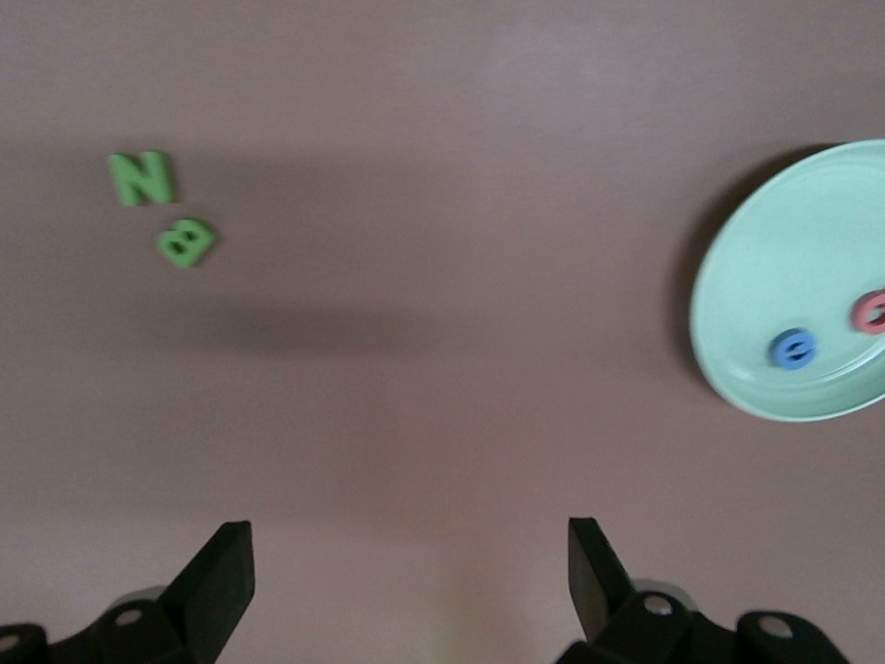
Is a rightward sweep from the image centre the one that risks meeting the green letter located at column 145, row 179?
no
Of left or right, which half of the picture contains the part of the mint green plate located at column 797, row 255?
right
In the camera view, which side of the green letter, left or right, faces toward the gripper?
right
